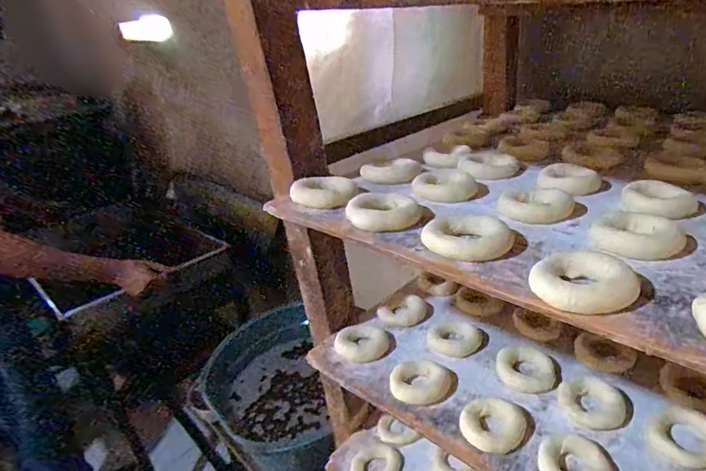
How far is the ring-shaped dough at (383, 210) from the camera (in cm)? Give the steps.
Opposite edges: (344, 211), (422, 211)
Actual span ≈ 6.7 cm
Span in the image = 422 − 344 = 78 px
Focal length ≈ 450 px
Distance = focal length × actual span / span in the image = 450 × 6.7 / 78 = 38.7 cm
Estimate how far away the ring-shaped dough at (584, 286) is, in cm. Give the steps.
Opposite edges: (528, 282), (641, 282)
Actual span ≈ 7.1 cm
Span in the image = 641 − 528 = 113 px
Distance = focal length × actual span / span in the image = 450 × 7.1 / 113 = 28.3 cm
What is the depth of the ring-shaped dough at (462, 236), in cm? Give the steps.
Opposite edges: (420, 239), (514, 239)
Actual span ≈ 7.1 cm
Span in the image = 514 − 420 = 94 px
Distance = focal length × actual span / span in the image = 450 × 7.1 / 94 = 34.0 cm
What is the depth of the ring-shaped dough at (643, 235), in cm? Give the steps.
Opposite edges: (589, 229), (686, 244)
Actual span ≈ 7.3 cm
Span in the image = √((686 − 589)² + (244 − 229)²) = 98 px
Distance = focal length × actual span / span in the image = 450 × 7.3 / 98 = 33.5 cm
